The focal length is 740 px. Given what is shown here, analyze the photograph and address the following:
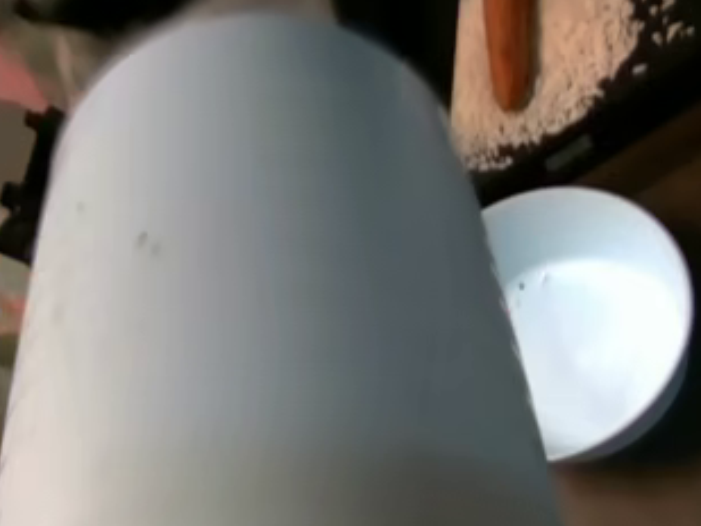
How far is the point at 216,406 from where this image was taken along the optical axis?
0.069 meters

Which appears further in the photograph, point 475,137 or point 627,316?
point 475,137

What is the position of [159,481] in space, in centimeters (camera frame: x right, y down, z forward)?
(-1.7, 2.0, 6.4)

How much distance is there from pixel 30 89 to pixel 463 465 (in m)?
1.035

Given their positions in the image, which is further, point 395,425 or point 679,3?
point 679,3

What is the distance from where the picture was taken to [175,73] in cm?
10.2

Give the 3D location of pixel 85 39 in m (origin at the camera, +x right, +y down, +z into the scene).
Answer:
(-0.059, -0.050, 0.161)

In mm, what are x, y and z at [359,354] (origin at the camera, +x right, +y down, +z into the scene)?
(1, 9, 75)

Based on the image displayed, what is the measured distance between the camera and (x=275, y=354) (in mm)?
73

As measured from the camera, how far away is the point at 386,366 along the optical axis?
7.6 cm

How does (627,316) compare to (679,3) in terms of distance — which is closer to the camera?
(627,316)

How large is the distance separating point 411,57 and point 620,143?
23.5 cm

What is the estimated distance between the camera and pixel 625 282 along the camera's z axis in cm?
33.4

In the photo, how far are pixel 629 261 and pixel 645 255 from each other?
16 millimetres

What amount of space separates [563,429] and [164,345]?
0.918 feet

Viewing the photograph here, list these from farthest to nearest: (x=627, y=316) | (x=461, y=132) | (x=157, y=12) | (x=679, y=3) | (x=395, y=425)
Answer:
(x=461, y=132) > (x=679, y=3) > (x=627, y=316) > (x=157, y=12) > (x=395, y=425)

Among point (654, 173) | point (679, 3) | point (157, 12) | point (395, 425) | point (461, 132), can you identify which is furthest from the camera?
point (461, 132)

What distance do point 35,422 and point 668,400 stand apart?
0.261m

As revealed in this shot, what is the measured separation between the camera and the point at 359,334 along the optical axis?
7.7 cm

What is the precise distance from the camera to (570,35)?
16.67 inches

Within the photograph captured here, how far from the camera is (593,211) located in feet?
1.054

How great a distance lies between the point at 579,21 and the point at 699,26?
0.062 m

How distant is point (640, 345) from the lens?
32.3cm
